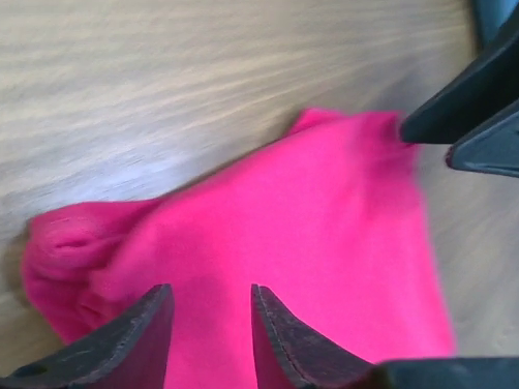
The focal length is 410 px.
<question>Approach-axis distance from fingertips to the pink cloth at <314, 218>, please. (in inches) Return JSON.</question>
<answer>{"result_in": 3.1}</answer>
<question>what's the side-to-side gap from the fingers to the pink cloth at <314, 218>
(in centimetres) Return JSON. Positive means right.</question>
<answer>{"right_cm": 5.7}</answer>
